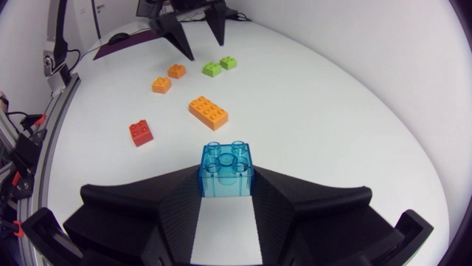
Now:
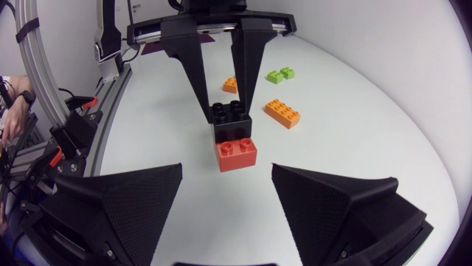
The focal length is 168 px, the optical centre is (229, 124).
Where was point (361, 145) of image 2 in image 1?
[311, 142]
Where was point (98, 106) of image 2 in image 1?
[45, 123]
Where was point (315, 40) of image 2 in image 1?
[274, 25]
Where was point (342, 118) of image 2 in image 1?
[289, 110]
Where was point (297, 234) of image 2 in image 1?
on the gripper
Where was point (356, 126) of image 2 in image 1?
[307, 119]
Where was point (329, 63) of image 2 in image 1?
[285, 48]
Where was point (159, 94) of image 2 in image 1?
[96, 103]
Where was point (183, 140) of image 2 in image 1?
[106, 151]
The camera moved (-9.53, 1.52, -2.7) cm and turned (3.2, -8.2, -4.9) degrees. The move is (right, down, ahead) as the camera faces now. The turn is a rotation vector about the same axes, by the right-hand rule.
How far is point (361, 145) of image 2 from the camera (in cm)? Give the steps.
Match in image 1: (311, 142)
Lens distortion: too large to triangulate
Depth by eye ≈ 25.9 cm
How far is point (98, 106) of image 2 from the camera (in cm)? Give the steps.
Match in image 1: (45, 123)
Lens distortion: too large to triangulate
Depth by eye ≈ 28.2 cm
